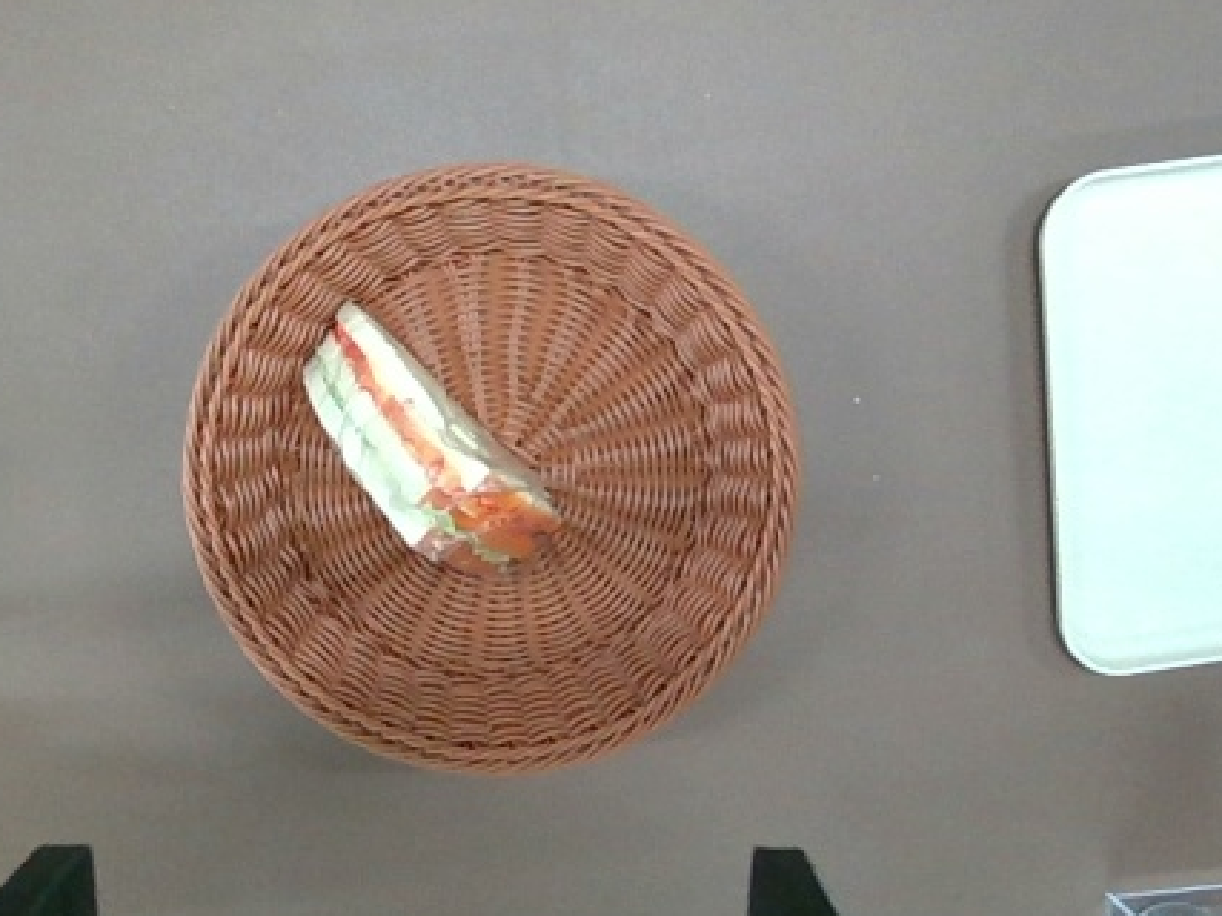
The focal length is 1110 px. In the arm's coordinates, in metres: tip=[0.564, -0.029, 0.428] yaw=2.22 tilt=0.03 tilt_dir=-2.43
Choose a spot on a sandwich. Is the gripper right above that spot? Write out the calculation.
Sandwich: at (430, 445)
Where the gripper would land: (484, 524)
Offset right in the picture ≈ -0.023 m
Offset up in the picture ≈ 0.035 m
Picture right, in the arm's axes = (cos(yaw), sin(yaw)) = (cos(2.22), sin(2.22)) = (-0.605, 0.797)
Picture up, in the arm's axes = (-sin(yaw), cos(yaw)) = (-0.797, -0.605)
Move = offset right × picture right + offset up × picture up = -0.023 × (-0.605, 0.797) + 0.035 × (-0.797, -0.605) = (-0.014, -0.040) m
Goal = tip + move = (0.564, -0.029) + (-0.014, -0.040) = (0.550, -0.069) m
Distance to move = √((-0.014)² + (-0.040)²) = 0.042 m
Lined up (within 0.02 m)? 0.042 ≥ 0.02, so no
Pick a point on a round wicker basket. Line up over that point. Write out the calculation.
Round wicker basket: at (279, 582)
Where the gripper would land: (484, 524)
Offset right in the picture ≈ -0.107 m
Offset up in the picture ≈ -0.039 m
Picture right, in the arm's axes = (cos(yaw), sin(yaw)) = (cos(2.22), sin(2.22)) = (-0.605, 0.797)
Picture up, in the arm's axes = (-sin(yaw), cos(yaw)) = (-0.797, -0.605)
Move = offset right × picture right + offset up × picture up = -0.107 × (-0.605, 0.797) + (-0.039) × (-0.797, -0.605) = (0.096, -0.062) m
Goal = tip + move = (0.564, -0.029) + (0.096, -0.062) = (0.660, -0.091) m
Distance to move = √(0.096² + (-0.062)²) = 0.114 m
Lined up before moving (within 0.02 m)? 0.114 ≥ 0.02, so no
